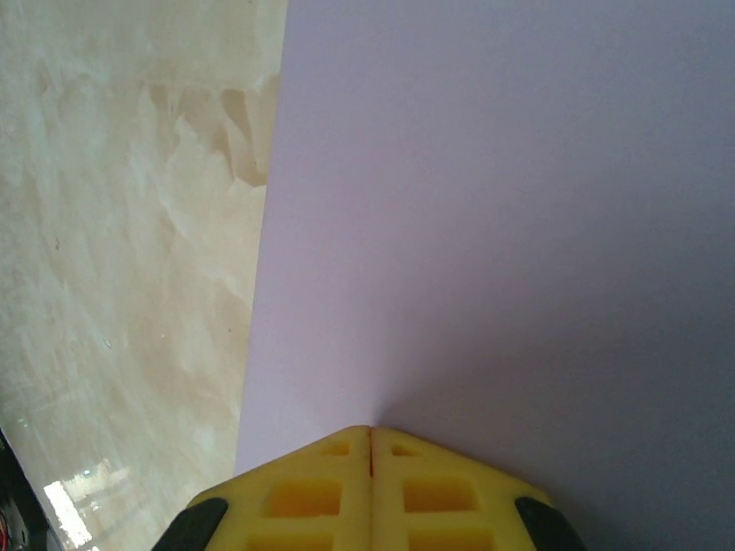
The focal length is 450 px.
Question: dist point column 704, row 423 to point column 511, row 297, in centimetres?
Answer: Approx. 3 centimetres

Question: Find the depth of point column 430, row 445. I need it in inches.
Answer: Approx. 3 inches

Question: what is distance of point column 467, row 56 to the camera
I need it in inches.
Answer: Approx. 3 inches

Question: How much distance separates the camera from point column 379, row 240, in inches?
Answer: Approx. 3 inches

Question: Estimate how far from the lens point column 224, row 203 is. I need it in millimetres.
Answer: Approx. 116 millimetres

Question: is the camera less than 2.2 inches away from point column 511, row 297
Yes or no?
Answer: No

